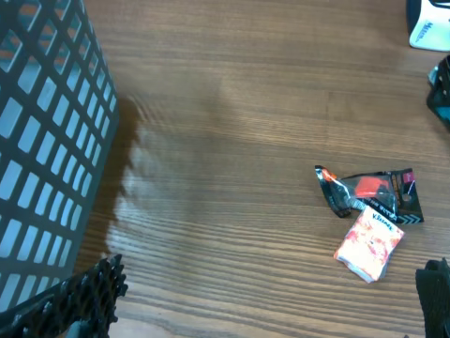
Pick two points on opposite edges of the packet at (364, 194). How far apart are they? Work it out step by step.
Physical span ~ 12.5 cm
Edge pixels: (323, 193), (417, 197)
Apparent span = sqrt((417 - 323)**2 + (197 - 193)**2) = 94 px
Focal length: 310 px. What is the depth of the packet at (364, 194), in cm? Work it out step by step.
Depth = focal length * physical span / apparent span = 310 * 12.5 / 94 = 41.2 cm
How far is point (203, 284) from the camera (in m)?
0.348
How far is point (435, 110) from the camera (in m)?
0.458
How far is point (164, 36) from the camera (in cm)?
48.5
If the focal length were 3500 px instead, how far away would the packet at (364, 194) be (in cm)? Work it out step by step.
Depth = focal length * physical span / apparent span = 3500 * 12.5 / 94 = 465.4 cm
